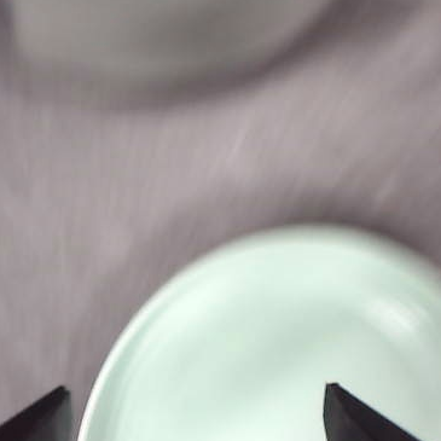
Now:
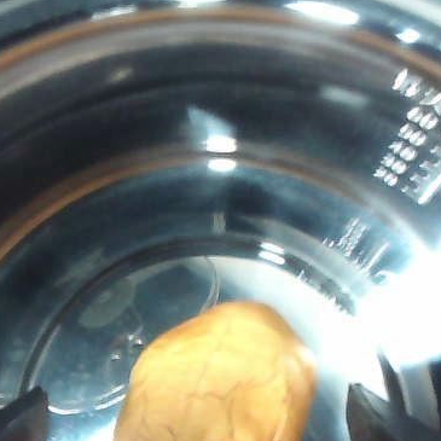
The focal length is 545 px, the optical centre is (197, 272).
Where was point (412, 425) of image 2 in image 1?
on the gripper
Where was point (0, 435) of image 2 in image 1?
on the gripper
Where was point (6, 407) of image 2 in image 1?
on the gripper
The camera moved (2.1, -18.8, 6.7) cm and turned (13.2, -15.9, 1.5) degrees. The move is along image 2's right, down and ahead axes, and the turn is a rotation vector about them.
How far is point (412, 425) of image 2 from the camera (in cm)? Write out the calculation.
In image 1: it moves with the camera, so can't triangulate
Depth ≈ 10.5 cm
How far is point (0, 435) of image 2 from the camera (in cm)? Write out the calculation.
In image 1: it moves with the camera, so can't triangulate
Depth ≈ 9.9 cm
